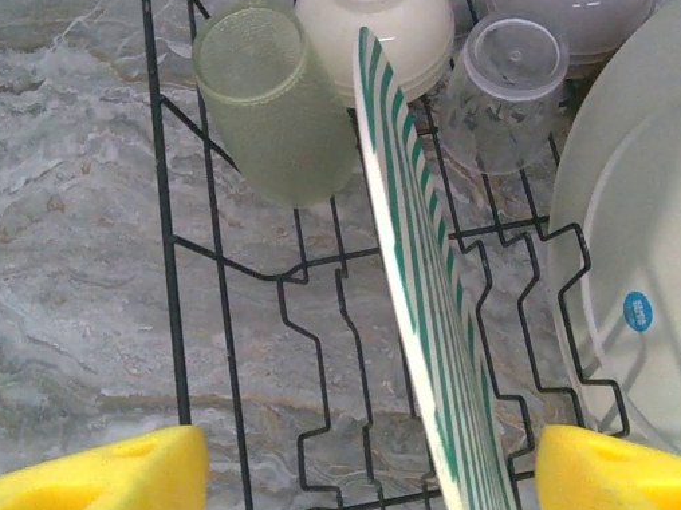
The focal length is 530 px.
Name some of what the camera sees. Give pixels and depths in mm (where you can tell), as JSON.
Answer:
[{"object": "cream bowl", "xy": [378, 10], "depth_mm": 317}, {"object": "green-striped plate", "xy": [432, 299]}, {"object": "greenish cup", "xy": [271, 102], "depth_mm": 252}, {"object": "black wire dish rack", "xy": [172, 272]}, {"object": "clear cup", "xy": [506, 76]}]

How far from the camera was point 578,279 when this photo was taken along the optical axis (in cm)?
28.6

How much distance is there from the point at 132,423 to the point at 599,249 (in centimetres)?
30.5

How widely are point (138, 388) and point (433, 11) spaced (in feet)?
1.02

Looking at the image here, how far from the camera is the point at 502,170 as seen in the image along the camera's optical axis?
0.34 metres

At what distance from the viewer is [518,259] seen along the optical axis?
0.35m

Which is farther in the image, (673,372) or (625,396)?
(625,396)

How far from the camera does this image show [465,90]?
0.29 meters

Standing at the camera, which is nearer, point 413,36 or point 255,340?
point 413,36

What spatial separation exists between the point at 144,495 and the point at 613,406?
0.860ft

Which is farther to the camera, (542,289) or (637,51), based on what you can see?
(542,289)

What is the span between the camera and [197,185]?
1.282 ft

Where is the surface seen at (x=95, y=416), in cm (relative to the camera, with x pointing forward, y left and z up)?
(35.1, 16.1, -10.7)

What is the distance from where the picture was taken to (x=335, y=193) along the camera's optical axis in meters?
0.36

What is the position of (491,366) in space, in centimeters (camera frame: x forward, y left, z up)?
(33.2, -9.7, -7.1)

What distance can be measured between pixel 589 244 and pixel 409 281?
21.0 centimetres

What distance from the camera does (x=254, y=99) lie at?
251mm

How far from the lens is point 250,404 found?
344mm
